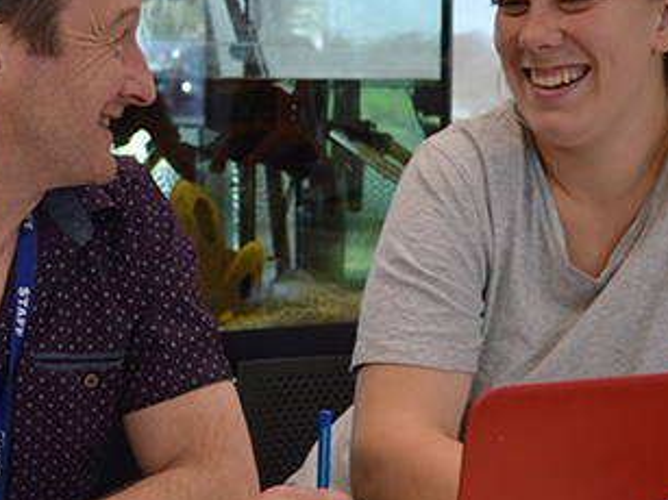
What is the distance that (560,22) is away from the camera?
1667 mm

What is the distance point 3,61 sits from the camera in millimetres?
1426

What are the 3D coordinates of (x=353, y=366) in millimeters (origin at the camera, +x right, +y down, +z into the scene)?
(28, 169, 1675)

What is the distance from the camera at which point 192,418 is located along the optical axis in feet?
5.01

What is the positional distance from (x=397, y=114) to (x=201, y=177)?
558mm

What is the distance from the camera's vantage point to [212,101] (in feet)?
9.44

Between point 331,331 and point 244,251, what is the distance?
1.05ft

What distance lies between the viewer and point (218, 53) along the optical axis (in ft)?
9.48

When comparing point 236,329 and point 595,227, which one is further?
point 236,329

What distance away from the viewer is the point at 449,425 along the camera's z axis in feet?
5.23

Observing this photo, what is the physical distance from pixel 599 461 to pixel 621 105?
992 millimetres

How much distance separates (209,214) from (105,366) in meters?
1.38

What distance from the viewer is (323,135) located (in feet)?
9.84

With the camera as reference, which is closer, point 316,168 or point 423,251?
point 423,251

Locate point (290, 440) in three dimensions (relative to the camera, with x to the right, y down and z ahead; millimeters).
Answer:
(-82, 357, 2156)

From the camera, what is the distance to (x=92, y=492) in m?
1.60

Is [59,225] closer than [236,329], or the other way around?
[59,225]

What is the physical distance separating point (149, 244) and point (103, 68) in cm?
26

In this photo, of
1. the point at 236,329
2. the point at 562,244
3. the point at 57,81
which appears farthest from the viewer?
the point at 236,329

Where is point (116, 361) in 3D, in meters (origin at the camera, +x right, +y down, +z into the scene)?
(-0.29, 0.15, 1.53)

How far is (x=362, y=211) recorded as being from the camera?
3.07m

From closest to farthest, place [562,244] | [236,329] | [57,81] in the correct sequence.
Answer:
[57,81], [562,244], [236,329]

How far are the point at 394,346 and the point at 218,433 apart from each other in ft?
0.90
